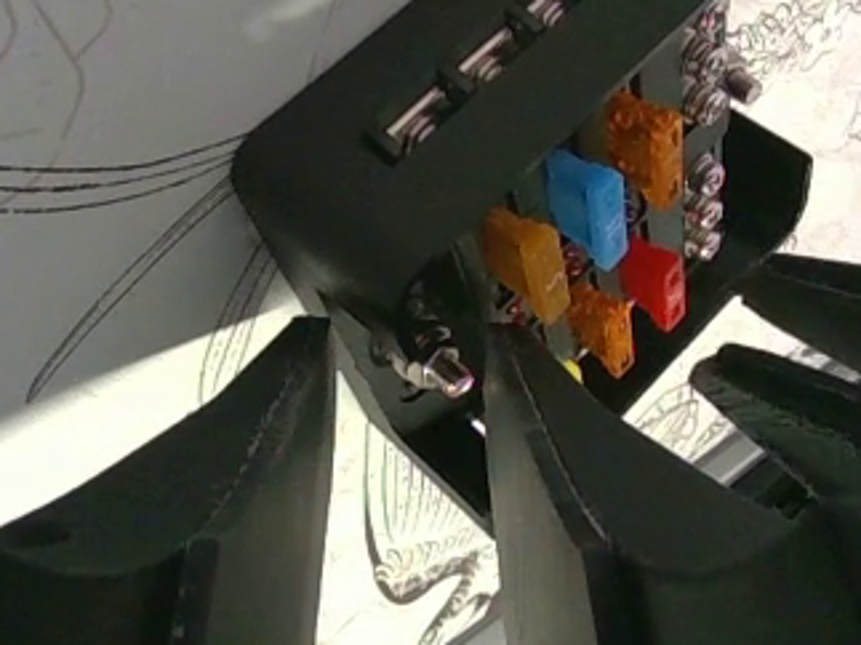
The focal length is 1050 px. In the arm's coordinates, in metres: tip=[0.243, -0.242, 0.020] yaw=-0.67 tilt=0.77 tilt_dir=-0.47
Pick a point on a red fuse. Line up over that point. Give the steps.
Red fuse: pixel (651, 275)
Going straight down, the gripper lands at: (376, 339)
Gap right in the picture ≈ 0.044 m
Gap up in the picture ≈ -0.005 m (as if seen from straight overhead; perspective puts the point's pixel above the landing spot)
Picture right, in the arm's axes = (cos(yaw), sin(yaw)) = (cos(-0.67), sin(-0.67)) = (0.784, -0.621)
Picture up, in the arm's axes = (-sin(yaw), cos(yaw)) = (0.621, 0.784)
Move = gap right × picture right + gap up × picture up = 0.044 × (0.784, -0.621) + (-0.005) × (0.621, 0.784) = (0.031, -0.031) m
Goal = tip + move = (0.243, -0.242) + (0.031, -0.031) = (0.274, -0.273) m
Distance to move = √(0.031² + (-0.031)²) = 0.044 m
Lined up to begin with (within 0.02 m)? 0.044 ≥ 0.02, so no
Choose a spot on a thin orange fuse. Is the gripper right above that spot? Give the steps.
Thin orange fuse: pixel (646, 131)
Going straight down, the gripper lands at: (376, 339)
Gap right in the picture ≈ 0.037 m
Gap up in the picture ≈ 0.026 m
Picture right, in the arm's axes = (cos(yaw), sin(yaw)) = (cos(-0.67), sin(-0.67)) = (0.784, -0.621)
Picture up, in the arm's axes = (-sin(yaw), cos(yaw)) = (0.621, 0.784)
Move = gap right × picture right + gap up × picture up = 0.037 × (0.784, -0.621) + 0.026 × (0.621, 0.784) = (0.045, -0.003) m
Goal = tip + move = (0.243, -0.242) + (0.045, -0.003) = (0.288, -0.245) m
Distance to move = √(0.045² + (-0.003)²) = 0.045 m
Lined up (within 0.02 m)? 0.045 ≥ 0.02, so no
